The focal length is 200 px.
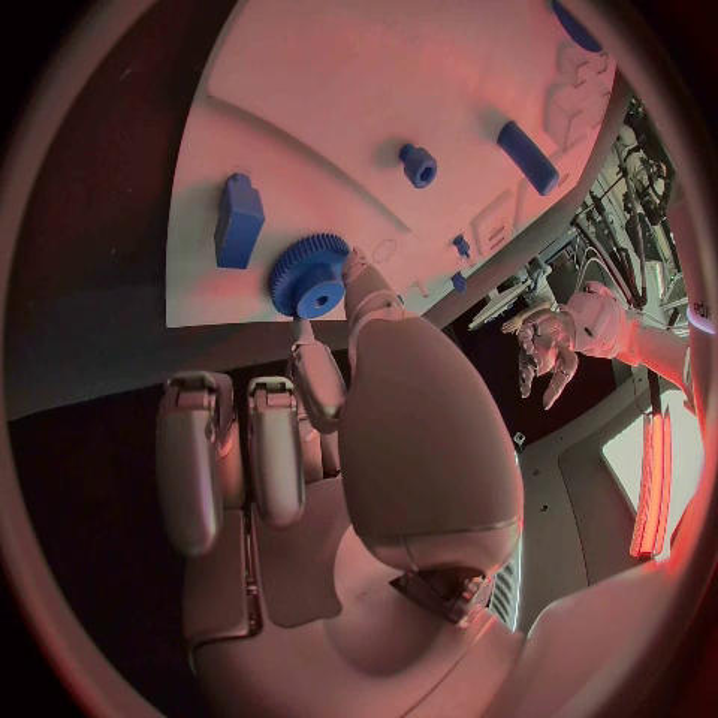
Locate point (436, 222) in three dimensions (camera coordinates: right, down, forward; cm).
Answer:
(6.3, -8.4, 13.4)

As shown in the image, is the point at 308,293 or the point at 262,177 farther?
the point at 308,293

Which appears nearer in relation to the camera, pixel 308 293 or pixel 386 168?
pixel 386 168

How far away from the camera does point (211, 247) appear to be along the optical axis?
0.08 metres

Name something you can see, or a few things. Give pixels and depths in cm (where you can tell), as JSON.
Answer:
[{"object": "small blue nut", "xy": [418, 163], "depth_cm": 6.5}, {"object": "blue block", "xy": [238, 220], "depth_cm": 5.4}, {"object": "board", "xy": [299, 90]}, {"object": "gear", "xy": [310, 275], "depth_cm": 11.5}, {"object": "blue bar", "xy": [527, 157]}]

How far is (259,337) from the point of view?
6.93 inches

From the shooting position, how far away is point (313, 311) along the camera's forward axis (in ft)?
0.44

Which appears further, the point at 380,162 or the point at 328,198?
the point at 328,198

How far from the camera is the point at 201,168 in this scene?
0.163 ft

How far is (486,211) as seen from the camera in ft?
0.51

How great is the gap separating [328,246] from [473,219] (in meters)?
0.16

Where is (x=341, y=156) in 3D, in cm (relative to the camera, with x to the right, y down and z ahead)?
(-0.5, -6.2, 6.3)

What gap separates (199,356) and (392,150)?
0.605ft

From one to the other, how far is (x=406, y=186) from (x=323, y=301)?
78mm

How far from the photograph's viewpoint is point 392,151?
69 mm

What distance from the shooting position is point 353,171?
71 mm

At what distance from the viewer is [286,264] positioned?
10.7cm

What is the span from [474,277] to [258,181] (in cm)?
41.7
